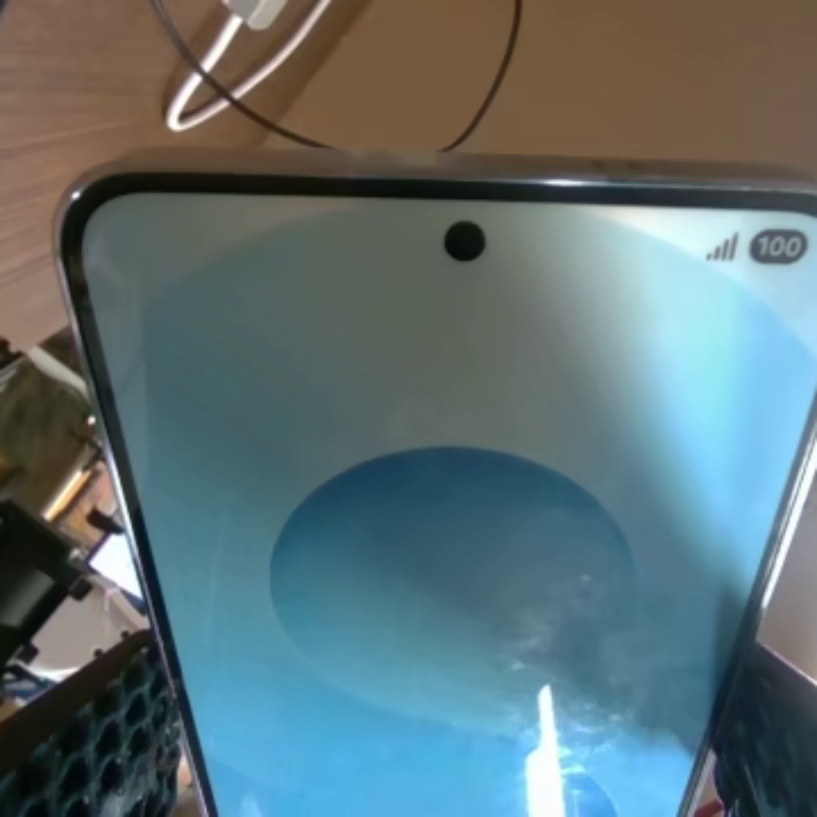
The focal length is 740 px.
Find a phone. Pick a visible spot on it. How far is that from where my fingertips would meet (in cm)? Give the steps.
Where the fingertips would meet: pixel (445, 671), depth ~ 9.5 cm
Phone: pixel (468, 371), depth ~ 7.0 cm
Forward = object depth - fingertip depth = 7.0 - 9.5 = -2.5 cm
Right of the fingertips ~ 0.2 cm
Down from the fingertips ~ -3.8 cm
Straight-line distance = sqrt(forward**2 + right**2 + down**2) = sqrt((-2.5)**2 + 0.2**2 + (-3.8)**2) = 4.6 cm
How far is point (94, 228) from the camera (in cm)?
6.5
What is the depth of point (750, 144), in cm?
79.1
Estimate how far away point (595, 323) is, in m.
0.068
